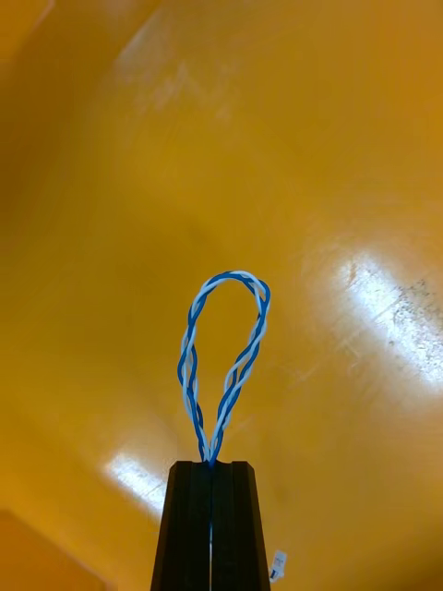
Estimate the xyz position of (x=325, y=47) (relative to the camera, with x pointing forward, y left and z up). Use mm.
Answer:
(117, -36, 80)

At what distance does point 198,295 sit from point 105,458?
0.289ft

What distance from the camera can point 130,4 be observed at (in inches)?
4.49

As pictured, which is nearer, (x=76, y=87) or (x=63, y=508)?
(x=76, y=87)

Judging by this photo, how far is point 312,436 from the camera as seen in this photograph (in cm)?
15.9

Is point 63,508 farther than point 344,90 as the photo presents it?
Yes

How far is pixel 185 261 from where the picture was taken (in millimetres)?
138

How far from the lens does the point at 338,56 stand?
0.386 feet

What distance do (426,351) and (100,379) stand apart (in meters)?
0.135

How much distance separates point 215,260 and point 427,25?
0.102 meters

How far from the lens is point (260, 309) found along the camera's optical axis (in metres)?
0.143

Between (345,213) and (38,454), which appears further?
(38,454)

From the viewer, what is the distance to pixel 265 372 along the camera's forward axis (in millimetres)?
150

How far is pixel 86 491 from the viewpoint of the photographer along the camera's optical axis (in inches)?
6.66

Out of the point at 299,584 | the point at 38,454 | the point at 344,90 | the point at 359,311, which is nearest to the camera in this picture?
the point at 344,90

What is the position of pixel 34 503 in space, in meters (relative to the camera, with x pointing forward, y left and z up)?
(0.172, 0.085, -0.099)

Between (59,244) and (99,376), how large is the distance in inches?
2.21

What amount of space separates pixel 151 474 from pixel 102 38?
17.2 cm

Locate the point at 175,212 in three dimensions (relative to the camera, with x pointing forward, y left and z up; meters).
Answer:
(0.132, 0.014, 0.030)

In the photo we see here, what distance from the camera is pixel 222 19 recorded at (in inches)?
4.52

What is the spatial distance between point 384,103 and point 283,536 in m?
0.191

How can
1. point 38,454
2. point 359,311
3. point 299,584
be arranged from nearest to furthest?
1. point 359,311
2. point 38,454
3. point 299,584

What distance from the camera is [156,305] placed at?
143mm
